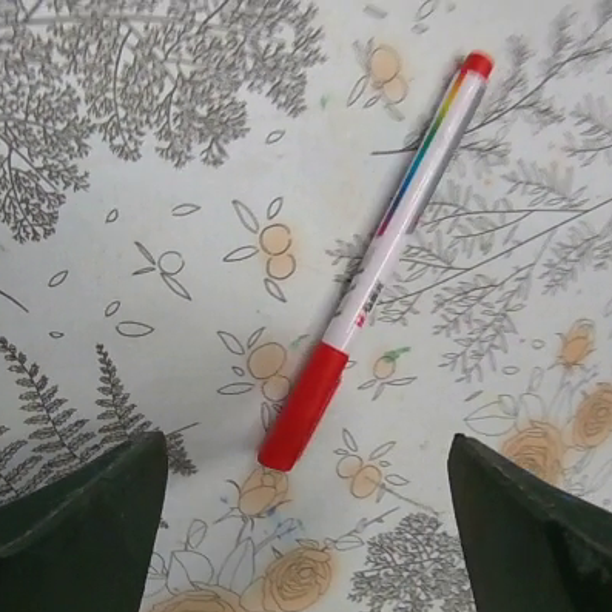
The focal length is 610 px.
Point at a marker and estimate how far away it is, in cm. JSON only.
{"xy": [292, 430], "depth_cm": 19.0}
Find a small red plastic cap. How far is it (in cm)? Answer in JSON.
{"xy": [477, 62], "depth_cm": 18.5}
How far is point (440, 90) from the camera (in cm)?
18.8
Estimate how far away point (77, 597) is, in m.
0.098
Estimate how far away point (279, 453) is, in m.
0.191
